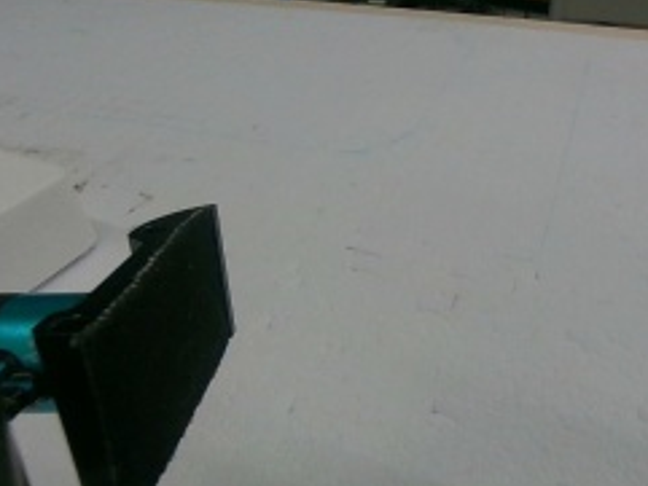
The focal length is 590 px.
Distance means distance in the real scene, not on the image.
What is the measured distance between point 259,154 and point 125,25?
0.242 meters

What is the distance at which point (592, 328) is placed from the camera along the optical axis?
6.47 inches

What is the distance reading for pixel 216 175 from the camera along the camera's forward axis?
0.260 m

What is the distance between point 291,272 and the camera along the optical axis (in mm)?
202

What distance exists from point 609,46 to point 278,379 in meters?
0.310

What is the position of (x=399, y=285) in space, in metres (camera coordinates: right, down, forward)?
(0.025, 0.014, 0.191)

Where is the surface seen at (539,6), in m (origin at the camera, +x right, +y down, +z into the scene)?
(0.804, -0.887, 2.121)

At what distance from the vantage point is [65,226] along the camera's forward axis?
0.212 meters

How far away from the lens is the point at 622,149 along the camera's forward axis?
24.7 centimetres

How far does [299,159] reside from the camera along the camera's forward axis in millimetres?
265

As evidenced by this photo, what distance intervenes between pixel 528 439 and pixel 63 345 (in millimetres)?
113

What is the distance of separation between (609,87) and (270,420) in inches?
10.17

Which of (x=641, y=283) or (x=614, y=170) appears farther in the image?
(x=614, y=170)

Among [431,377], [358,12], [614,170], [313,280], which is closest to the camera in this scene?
[431,377]

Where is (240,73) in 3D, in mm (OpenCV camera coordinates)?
(-47, -99, 357)

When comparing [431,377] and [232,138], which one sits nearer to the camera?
[431,377]

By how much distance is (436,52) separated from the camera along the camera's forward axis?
0.361m

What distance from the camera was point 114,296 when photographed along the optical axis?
0.251 feet

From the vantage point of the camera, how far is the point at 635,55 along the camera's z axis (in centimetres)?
33.5

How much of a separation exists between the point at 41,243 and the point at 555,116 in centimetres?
22.5

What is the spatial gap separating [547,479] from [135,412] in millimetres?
98

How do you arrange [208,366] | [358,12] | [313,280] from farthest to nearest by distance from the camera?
[358,12] → [313,280] → [208,366]

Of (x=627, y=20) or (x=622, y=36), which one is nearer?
(x=622, y=36)
